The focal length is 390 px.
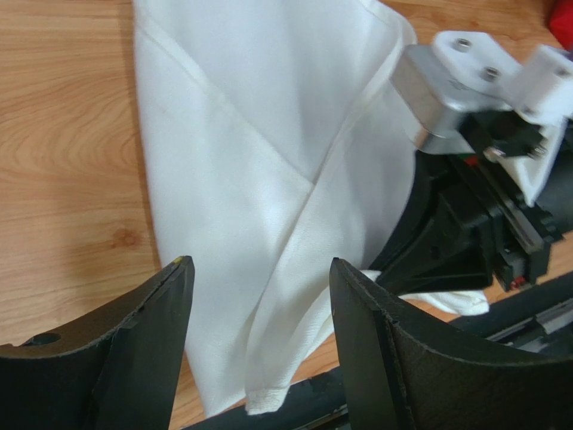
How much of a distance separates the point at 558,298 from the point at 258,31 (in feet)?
1.318

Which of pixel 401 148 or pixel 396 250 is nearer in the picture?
pixel 396 250

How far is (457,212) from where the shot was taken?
18.3 centimetres

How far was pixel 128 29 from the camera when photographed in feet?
0.737

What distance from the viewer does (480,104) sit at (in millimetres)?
140

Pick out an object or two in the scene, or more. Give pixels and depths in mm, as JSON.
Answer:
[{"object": "napkin", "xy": [261, 152], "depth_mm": 257}]

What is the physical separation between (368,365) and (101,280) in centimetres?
16.5

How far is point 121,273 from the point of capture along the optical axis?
0.213 metres

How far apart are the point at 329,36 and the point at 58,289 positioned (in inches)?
9.88

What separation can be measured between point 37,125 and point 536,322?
45.4 centimetres

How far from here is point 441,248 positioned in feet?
0.679

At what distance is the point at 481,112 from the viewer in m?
0.140

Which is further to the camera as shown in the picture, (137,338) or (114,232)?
(114,232)

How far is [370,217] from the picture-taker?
0.951 ft

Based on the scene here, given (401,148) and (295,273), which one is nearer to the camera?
(295,273)

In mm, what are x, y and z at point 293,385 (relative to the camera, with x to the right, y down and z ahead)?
(5, 122, 277)

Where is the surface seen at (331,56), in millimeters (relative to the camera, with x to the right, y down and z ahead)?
(33, -119, 294)

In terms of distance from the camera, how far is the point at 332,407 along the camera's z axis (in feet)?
0.957
